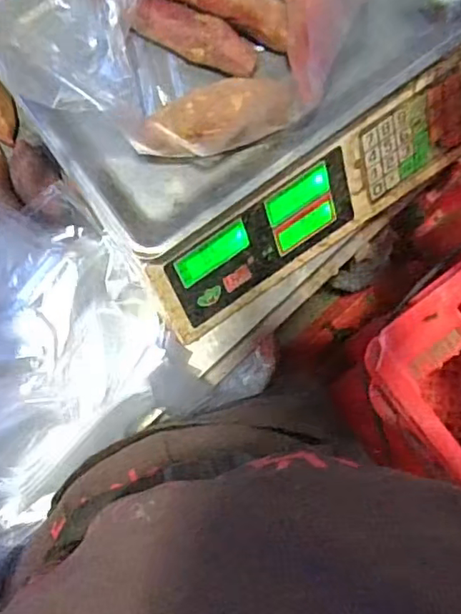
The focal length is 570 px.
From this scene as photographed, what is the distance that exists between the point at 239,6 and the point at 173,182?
131 mm

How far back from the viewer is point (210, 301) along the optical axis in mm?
512

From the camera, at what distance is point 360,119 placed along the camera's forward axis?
1.614 feet

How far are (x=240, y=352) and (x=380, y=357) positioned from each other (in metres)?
0.20

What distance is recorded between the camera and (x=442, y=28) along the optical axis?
19.44 inches

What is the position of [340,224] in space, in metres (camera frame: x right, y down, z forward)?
(0.095, -0.072, 0.550)

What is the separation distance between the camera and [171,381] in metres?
0.52

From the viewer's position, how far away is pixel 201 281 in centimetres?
49.7

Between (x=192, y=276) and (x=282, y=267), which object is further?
(x=282, y=267)

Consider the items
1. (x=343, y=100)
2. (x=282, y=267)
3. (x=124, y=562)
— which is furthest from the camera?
(x=282, y=267)

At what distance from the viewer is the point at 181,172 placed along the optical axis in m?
0.46

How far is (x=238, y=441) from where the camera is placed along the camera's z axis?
1.290 ft

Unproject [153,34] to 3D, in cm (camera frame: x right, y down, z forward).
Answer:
(-6.2, -20.3, 44.5)

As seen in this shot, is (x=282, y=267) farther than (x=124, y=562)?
Yes

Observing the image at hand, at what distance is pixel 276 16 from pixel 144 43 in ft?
0.33

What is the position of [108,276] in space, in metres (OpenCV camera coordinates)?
(-0.110, -0.026, 0.497)

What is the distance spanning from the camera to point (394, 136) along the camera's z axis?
531mm

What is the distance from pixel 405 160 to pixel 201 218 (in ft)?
0.70

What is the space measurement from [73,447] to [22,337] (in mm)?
104

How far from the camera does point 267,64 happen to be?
0.47 meters

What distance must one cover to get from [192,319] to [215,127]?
0.550ft

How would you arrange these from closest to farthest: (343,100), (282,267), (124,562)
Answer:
(124,562) < (343,100) < (282,267)
